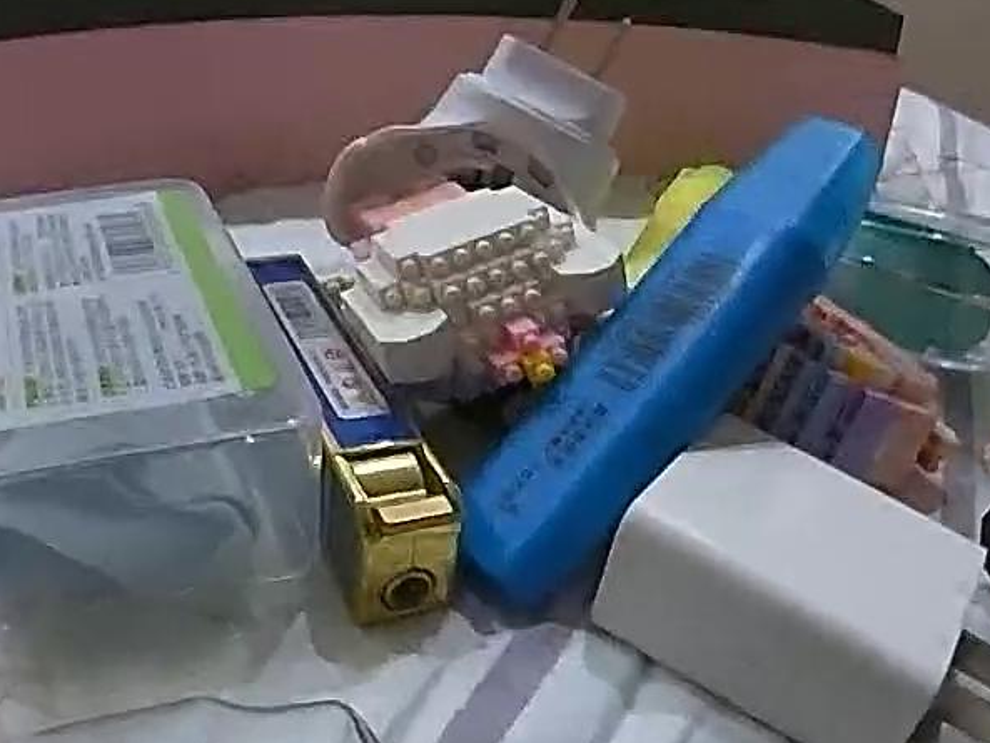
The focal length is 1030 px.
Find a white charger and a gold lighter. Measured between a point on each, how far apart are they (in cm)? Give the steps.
White charger: pixel (770, 580), depth ≈ 12.5 cm
Gold lighter: pixel (389, 505), depth ≈ 13.8 cm
Gap across the image ≈ 5.0 cm
Depth gap = 13.8 - 12.5 = 1.3 cm
Straight-line distance = sqrt(gap across the image^2 + depth gap^2) = sqrt(5.0^2 + 1.3^2) = 5.2 cm
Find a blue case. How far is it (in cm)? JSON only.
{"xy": [705, 316], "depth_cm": 14.7}
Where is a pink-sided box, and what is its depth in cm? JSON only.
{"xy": [84, 67], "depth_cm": 23.3}
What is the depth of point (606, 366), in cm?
15.2
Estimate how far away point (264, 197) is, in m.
0.254
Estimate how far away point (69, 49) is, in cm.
22.9
